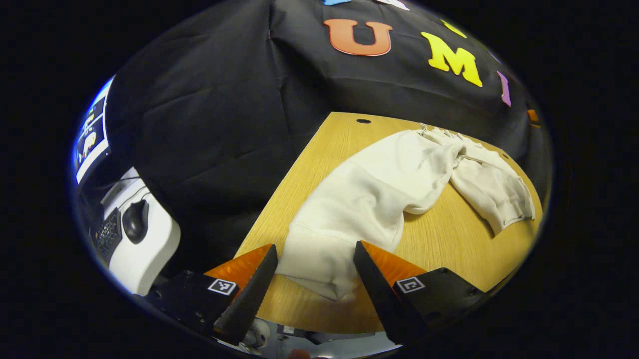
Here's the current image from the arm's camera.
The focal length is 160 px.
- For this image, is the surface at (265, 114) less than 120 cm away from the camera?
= Yes
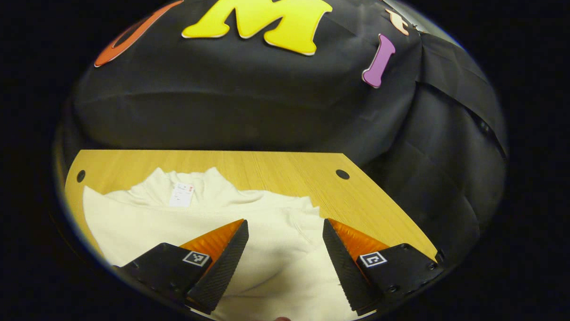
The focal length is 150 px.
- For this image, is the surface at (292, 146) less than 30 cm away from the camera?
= No
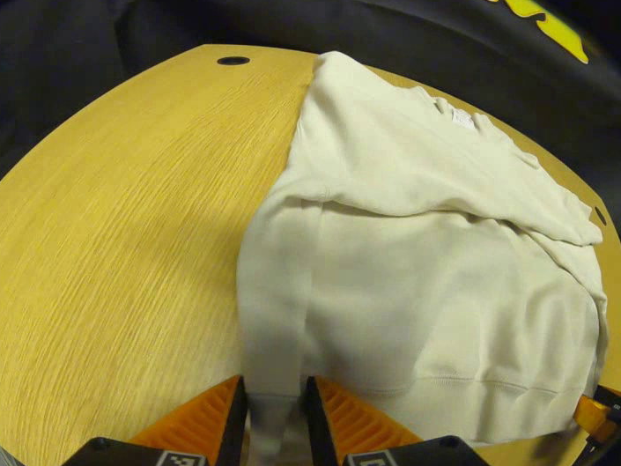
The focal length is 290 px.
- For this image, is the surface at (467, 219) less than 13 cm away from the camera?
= No
